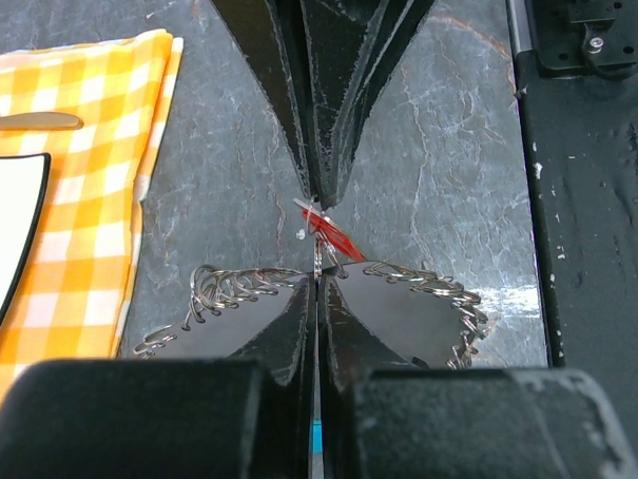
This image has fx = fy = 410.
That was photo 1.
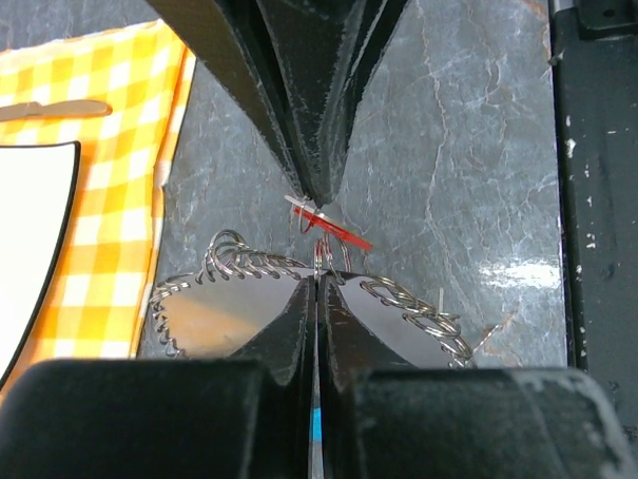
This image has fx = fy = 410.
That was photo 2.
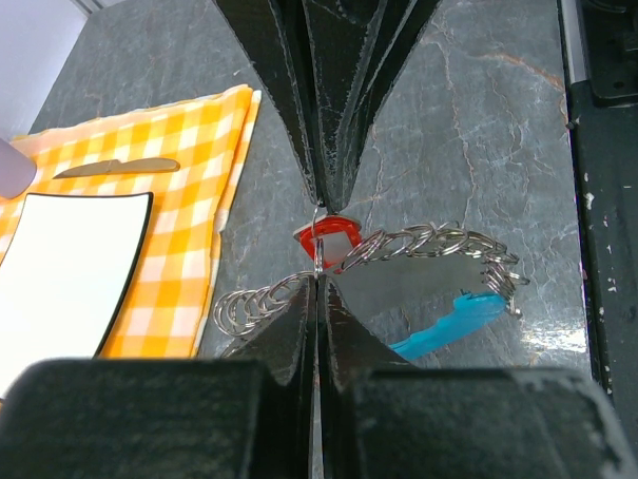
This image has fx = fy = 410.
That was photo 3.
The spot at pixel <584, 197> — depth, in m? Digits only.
0.265
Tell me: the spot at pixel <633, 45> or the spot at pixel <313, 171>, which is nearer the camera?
spot at pixel <313, 171>
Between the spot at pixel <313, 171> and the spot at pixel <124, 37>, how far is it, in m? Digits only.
0.639
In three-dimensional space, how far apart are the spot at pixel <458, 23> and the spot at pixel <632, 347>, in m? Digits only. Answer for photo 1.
0.256
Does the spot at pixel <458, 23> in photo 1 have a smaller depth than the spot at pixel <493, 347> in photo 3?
no
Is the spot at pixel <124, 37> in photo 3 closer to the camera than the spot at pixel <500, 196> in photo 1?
no
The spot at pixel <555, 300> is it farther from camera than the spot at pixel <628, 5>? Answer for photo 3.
no
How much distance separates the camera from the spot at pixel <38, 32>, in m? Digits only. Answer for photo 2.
0.456
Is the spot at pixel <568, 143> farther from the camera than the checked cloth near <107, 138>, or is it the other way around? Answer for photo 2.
checked cloth near <107, 138>
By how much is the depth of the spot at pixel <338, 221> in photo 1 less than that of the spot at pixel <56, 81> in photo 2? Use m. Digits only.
0.128
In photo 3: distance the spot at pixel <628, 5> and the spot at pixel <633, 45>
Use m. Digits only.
0.036
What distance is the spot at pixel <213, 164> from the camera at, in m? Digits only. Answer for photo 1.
0.321
